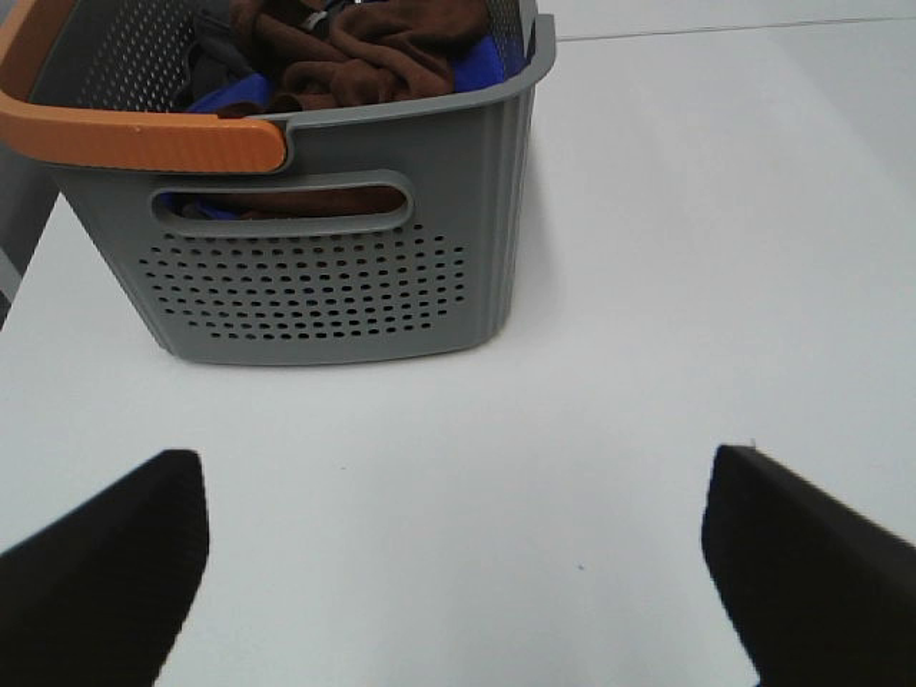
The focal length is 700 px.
(1) how far left right up down to get on the orange handle at [136, 136]
I need it in cm. A rough figure will do.
Solution: 13 to the left, then 4 up
(2) Distance from the end of the fingers to the grey perforated basket at [331, 274], please. I need it in cm. A rough figure will do.
Solution: 27
(3) Need depth of the orange handle at [136, 136] from the camera. I need it in cm. A rough figure will do.
Solution: 30
